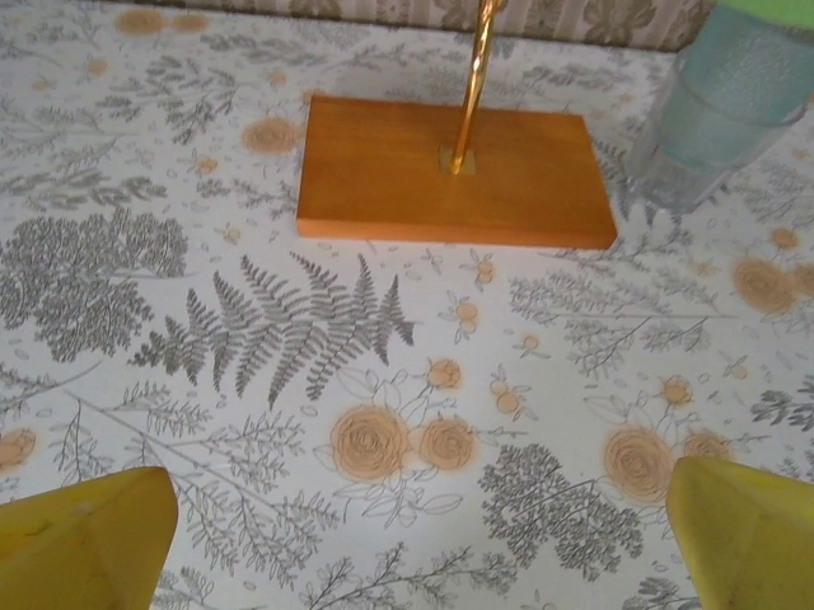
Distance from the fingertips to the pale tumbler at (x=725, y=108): 0.311 meters.
